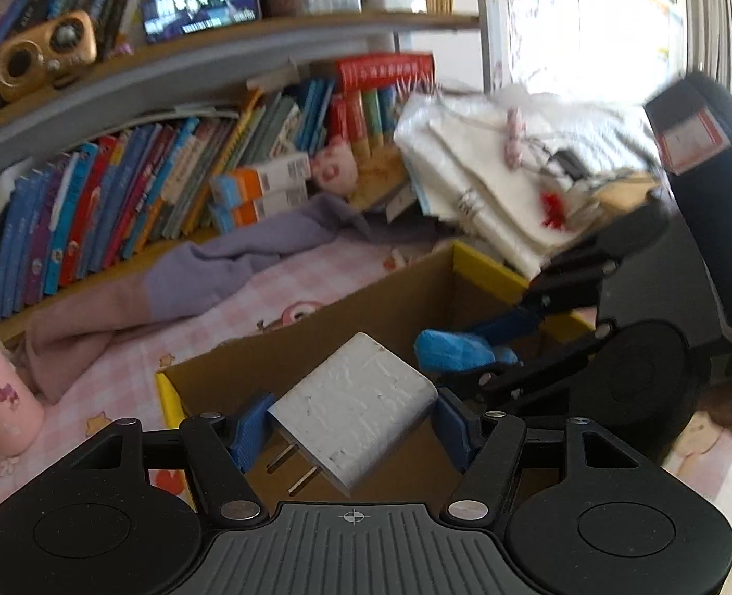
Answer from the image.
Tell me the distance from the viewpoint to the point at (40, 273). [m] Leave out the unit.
0.423

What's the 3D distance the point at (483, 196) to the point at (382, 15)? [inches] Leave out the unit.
12.4

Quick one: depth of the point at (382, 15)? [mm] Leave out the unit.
460

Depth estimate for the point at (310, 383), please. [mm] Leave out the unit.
130

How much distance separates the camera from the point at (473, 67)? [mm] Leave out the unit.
831

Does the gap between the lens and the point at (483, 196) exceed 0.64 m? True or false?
false

